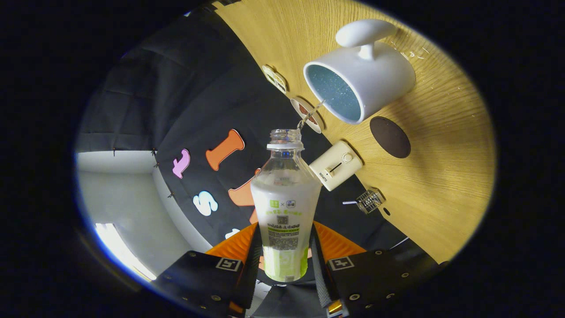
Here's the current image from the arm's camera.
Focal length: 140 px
**What depth would a depth sensor at the camera report for the white cup? I need it in inches.**
Roughly 2.2 inches.

**From the camera, how far is point (362, 92)? I need it in inches.**
Roughly 2.5 inches.

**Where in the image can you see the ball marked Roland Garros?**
I don't see any ball marked Roland Garros in this image.

**how far point (211, 82) from point (371, 151)
I need it in inches.**
Roughly 45.6 inches.

